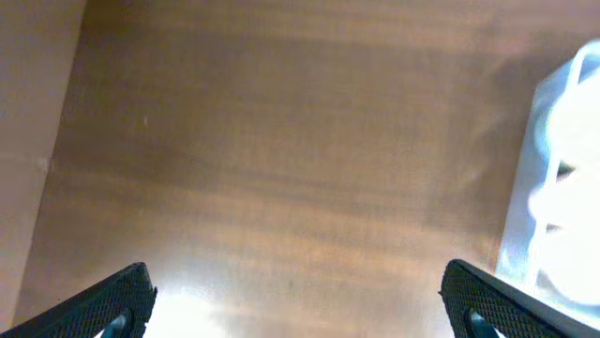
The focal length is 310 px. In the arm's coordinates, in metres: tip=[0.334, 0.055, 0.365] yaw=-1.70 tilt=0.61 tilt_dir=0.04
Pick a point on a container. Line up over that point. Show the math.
Container: at (549, 207)
Spot straight below the gripper: (330, 226)
Offset right in the picture: about 0.255 m
Offset up in the picture: about 0.027 m
Picture right, in the arm's axes = (cos(yaw), sin(yaw)) = (cos(-1.70), sin(-1.70)) = (-0.129, -0.992)
Picture up, in the arm's axes = (-sin(yaw), cos(yaw)) = (0.992, -0.129)
Move = offset right * picture right + offset up * picture up = 0.255 * (-0.129, -0.992) + 0.027 * (0.992, -0.129) = (-0.006, -0.256) m
New position = tip + move = (0.334, 0.055) + (-0.006, -0.256) = (0.328, -0.201) m
Distance to move = sqrt((-0.006)^2 + (-0.256)^2) = 0.256 m
Lined up before moving (within 0.02 m)? 0.256 >= 0.02, so no
